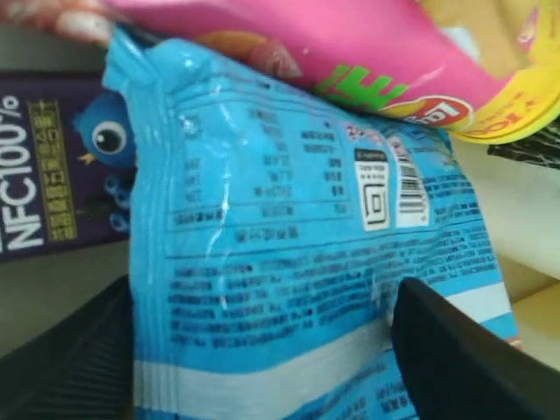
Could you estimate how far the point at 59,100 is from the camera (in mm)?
107

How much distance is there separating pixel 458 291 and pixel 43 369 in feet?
0.392

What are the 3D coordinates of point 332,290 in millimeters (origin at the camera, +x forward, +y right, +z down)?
(104, 13, 24)

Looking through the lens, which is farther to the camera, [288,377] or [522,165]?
[522,165]

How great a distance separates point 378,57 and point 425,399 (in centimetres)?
8.9

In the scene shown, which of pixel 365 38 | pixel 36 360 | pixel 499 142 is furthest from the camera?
pixel 499 142

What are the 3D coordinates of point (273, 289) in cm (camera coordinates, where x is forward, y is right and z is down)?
(9.2, -0.1, 2.1)

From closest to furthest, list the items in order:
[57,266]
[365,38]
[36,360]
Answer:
1. [36,360]
2. [365,38]
3. [57,266]

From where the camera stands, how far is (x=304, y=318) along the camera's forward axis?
0.316ft

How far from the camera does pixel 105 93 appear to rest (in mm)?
111

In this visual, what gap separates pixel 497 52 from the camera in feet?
0.387

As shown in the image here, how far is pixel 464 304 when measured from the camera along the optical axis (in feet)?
0.460

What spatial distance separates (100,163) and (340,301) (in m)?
0.071

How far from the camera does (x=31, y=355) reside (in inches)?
2.98

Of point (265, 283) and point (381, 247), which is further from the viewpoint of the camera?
point (381, 247)

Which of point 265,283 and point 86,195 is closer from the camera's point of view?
point 265,283

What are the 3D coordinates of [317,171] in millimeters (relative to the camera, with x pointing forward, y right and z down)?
(105, 9, -5)

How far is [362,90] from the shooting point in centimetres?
13.6

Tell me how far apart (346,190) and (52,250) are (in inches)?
3.03

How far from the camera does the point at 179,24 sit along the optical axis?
9.8cm

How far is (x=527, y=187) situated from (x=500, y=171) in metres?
0.014

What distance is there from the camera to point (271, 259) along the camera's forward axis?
9.3 centimetres

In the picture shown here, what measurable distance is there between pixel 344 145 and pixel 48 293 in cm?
10.9
